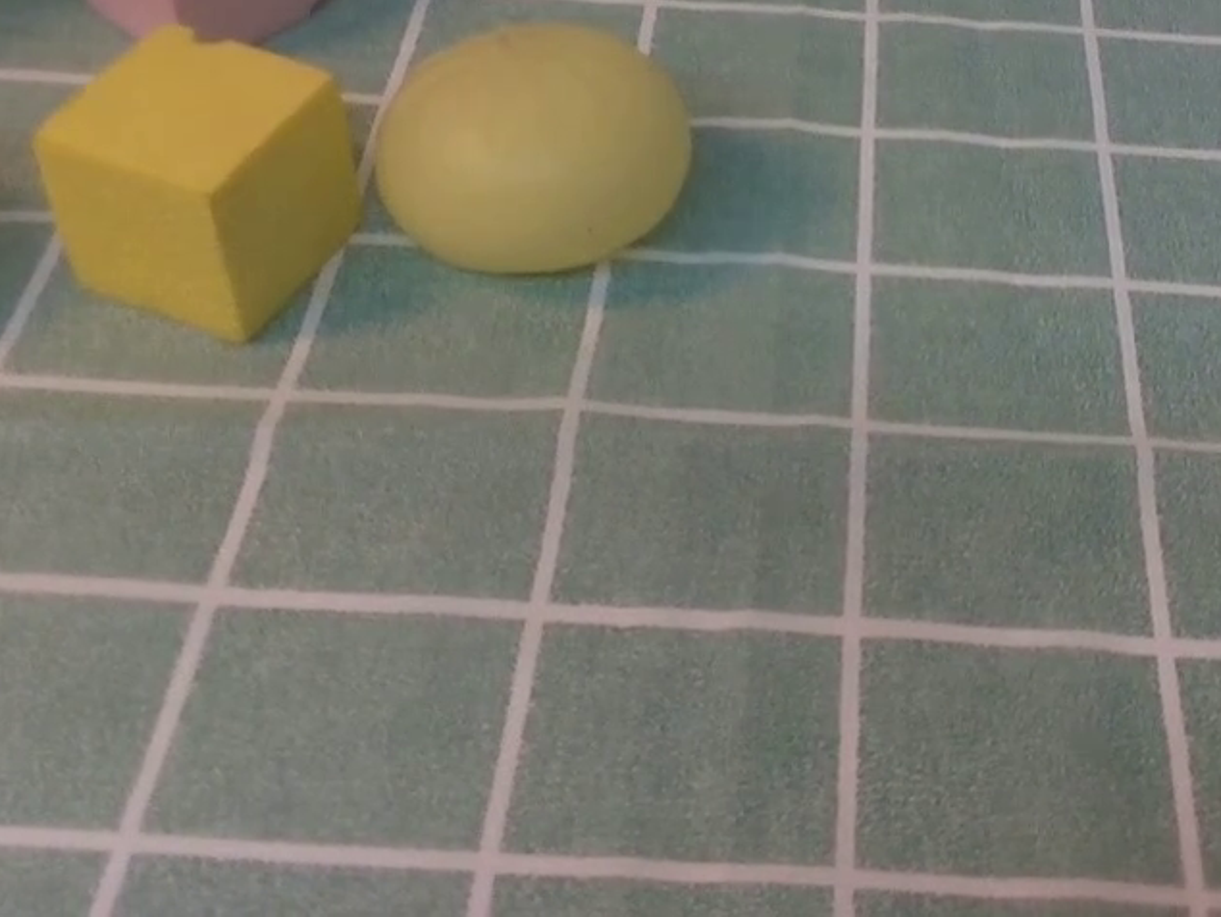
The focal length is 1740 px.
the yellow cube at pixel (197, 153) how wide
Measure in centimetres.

It measures about 5.4 cm.

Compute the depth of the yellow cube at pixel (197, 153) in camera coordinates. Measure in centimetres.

Looks like 28.6 cm.

